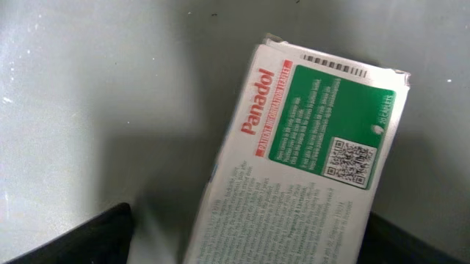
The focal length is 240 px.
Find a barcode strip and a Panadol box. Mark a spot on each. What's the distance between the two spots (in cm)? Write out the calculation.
Barcode strip: pixel (334, 67), depth ~ 7.7 cm
Panadol box: pixel (294, 169), depth ~ 7.5 cm
Difference in the image plane ~ 3.5 cm
Depth difference = 7.7 - 7.5 = 0.2 cm
Total distance = sqrt(difference in the image plane**2 + depth difference**2) = sqrt(3.5**2 + 0.2**2) = 3.5 cm
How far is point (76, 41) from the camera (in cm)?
10.3
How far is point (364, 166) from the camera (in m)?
0.074
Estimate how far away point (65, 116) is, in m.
0.101
